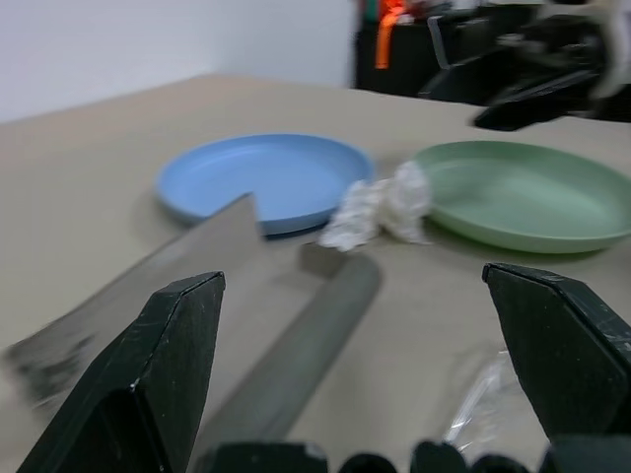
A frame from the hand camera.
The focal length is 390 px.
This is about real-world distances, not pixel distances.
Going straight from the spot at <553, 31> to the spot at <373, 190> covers 0.159 m.
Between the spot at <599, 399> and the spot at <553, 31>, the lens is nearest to the spot at <599, 399>.
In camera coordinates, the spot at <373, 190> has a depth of 0.281 m.
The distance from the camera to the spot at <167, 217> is 0.310 m.
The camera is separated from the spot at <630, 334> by 0.064 m.
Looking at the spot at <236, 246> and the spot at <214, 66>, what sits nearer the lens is the spot at <236, 246>.
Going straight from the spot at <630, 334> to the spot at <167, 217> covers 0.301 m.
